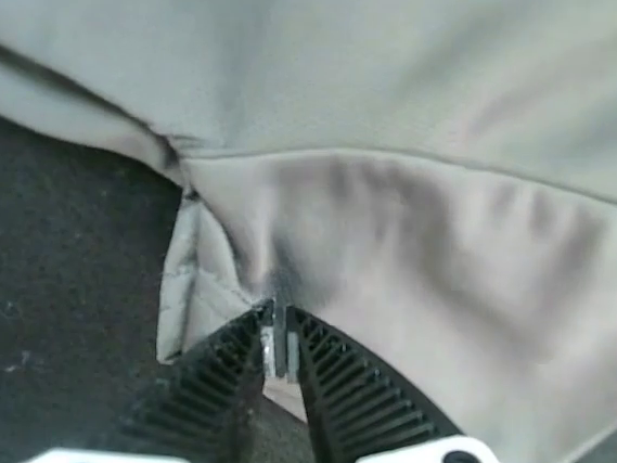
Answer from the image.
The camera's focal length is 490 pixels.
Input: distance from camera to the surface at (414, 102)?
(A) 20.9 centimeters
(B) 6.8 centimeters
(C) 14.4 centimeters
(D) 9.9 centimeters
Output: C
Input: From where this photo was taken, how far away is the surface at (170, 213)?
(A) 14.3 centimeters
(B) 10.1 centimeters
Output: A
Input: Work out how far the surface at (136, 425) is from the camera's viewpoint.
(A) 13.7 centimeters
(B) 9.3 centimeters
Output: B
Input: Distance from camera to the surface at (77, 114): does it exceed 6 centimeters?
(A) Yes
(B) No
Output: A
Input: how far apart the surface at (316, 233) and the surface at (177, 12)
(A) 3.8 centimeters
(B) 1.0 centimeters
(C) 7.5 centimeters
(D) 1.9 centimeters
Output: C
